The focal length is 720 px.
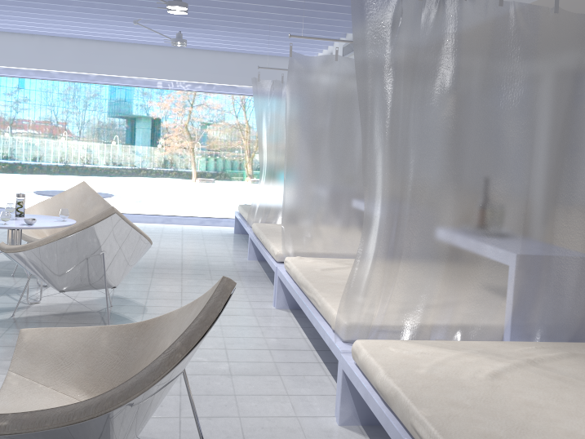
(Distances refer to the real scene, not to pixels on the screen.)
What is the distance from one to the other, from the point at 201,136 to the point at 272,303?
6.87 m

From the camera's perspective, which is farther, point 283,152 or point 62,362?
point 283,152

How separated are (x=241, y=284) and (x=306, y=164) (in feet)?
4.57

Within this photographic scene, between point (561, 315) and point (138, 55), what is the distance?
781cm

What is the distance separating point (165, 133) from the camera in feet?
38.5

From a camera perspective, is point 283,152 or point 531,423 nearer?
point 531,423

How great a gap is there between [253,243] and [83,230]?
3316 millimetres

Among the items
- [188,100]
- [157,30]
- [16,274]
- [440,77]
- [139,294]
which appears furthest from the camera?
[188,100]

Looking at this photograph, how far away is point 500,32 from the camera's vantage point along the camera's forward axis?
10.2ft

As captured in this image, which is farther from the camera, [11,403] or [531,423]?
[11,403]

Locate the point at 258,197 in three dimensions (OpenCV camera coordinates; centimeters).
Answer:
(-35, -23, 749)

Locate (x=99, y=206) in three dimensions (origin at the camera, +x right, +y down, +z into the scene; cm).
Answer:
(-169, -11, 639)

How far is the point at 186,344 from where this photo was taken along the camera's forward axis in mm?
2012

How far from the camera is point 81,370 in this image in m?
2.52

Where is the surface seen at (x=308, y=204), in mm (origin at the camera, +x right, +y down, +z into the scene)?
(120, -112, 5306)

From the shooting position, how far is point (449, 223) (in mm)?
3126

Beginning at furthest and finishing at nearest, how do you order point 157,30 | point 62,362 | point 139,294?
point 157,30 → point 139,294 → point 62,362

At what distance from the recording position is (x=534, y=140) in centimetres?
312

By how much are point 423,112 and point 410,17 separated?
405mm

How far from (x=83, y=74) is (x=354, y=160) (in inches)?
230

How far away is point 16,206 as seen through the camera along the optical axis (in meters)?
5.21

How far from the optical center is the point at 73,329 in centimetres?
263

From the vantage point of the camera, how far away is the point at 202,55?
9959 mm
